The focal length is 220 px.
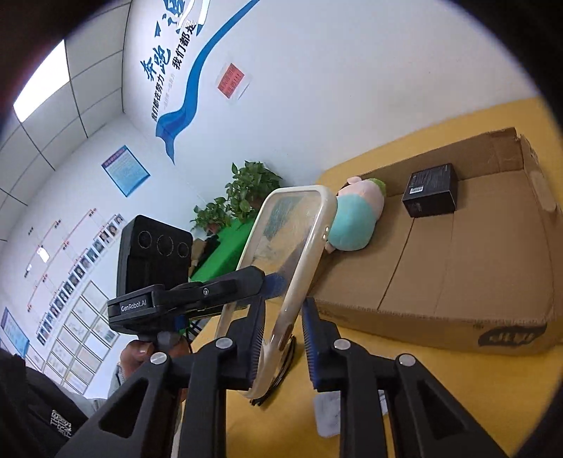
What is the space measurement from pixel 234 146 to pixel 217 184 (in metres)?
0.60

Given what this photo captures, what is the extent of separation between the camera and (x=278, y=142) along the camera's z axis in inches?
44.44

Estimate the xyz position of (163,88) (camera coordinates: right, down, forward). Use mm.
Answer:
(-972, -1255, 1218)

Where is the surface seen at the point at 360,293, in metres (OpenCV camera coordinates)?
(0.122, 0.078, 0.320)

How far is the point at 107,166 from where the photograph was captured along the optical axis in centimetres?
176.0

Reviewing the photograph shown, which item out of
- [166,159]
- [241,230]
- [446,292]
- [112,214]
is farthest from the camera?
[166,159]

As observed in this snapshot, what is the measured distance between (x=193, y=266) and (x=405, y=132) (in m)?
1.51

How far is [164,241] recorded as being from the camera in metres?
0.20

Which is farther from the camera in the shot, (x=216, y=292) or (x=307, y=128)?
(x=307, y=128)

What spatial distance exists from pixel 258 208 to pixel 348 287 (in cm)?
114.1

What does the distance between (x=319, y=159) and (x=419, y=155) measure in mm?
771

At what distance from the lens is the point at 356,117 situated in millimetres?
759

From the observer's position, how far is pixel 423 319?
0.14 metres

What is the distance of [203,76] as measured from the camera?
3.196 ft

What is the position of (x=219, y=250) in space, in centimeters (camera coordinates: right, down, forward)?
(-43.6, 4.5, 144.3)

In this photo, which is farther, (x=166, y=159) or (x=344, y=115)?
(x=166, y=159)

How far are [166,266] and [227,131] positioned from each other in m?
1.35

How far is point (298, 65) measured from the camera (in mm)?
692

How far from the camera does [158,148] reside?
2.04 m

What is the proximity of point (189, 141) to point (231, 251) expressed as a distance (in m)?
1.15

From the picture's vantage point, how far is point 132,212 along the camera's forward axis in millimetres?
1922

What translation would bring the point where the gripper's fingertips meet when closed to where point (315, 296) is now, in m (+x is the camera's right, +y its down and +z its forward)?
(0.060, 0.061, 0.266)

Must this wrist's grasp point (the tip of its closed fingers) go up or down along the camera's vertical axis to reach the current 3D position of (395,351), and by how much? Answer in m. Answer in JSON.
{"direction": "down", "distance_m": 0.092}

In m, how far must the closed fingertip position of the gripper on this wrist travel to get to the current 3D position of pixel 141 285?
0.13

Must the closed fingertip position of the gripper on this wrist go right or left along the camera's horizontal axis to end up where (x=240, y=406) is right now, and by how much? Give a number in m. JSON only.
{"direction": "left", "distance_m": 0.075}

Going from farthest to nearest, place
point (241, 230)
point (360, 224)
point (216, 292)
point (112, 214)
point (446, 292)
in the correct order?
point (112, 214) → point (241, 230) → point (360, 224) → point (446, 292) → point (216, 292)

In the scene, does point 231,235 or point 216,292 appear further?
point 231,235
